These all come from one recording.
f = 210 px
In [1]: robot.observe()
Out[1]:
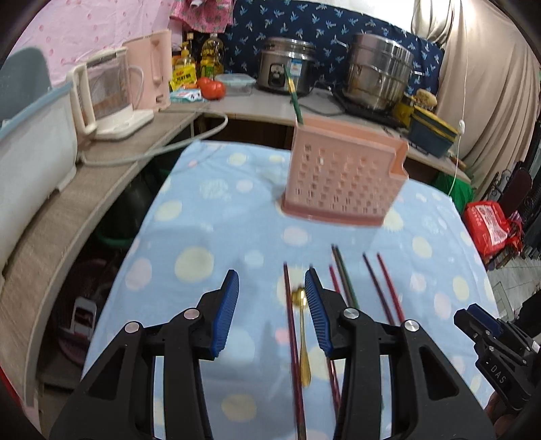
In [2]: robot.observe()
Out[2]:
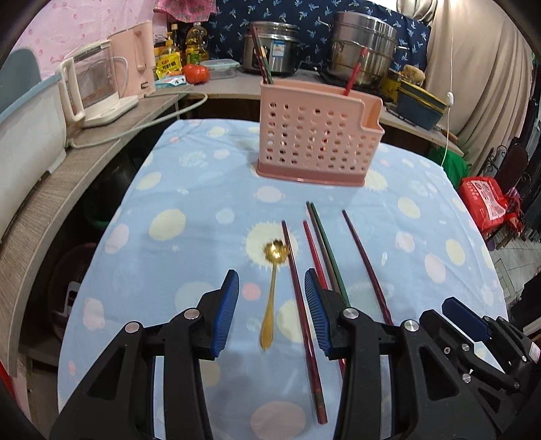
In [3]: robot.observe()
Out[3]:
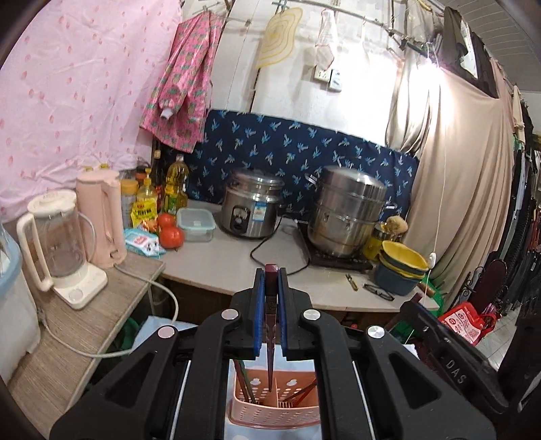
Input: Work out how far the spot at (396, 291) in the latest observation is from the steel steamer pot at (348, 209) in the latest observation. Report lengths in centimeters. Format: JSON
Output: {"answer_cm": 38.7}
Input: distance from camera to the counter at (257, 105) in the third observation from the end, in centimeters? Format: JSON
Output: {"answer_cm": 63.4}
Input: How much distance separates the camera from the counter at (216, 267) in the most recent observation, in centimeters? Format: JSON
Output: {"answer_cm": 63.5}
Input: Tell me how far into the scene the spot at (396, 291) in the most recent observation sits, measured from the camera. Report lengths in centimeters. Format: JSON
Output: {"answer_cm": 66.9}
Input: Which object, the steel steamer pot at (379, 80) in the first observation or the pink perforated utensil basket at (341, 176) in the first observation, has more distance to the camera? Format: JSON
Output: {"answer": "steel steamer pot"}
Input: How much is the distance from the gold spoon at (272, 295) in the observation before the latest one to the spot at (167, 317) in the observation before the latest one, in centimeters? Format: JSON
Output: {"answer_cm": 11.2}
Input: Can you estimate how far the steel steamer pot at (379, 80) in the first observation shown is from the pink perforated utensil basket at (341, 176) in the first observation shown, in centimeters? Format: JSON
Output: {"answer_cm": 62.9}
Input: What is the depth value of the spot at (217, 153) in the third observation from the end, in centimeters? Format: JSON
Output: {"answer_cm": 43.3}
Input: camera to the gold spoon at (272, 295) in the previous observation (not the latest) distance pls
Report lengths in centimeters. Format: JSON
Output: {"answer_cm": 20.4}
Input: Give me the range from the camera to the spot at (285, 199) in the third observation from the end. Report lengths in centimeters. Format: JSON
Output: {"answer_cm": 32.5}
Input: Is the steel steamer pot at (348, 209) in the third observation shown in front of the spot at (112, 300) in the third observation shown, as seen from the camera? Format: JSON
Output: {"answer": false}
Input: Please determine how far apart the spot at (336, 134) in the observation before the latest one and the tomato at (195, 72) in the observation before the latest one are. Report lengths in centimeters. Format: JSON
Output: {"answer_cm": 62.7}
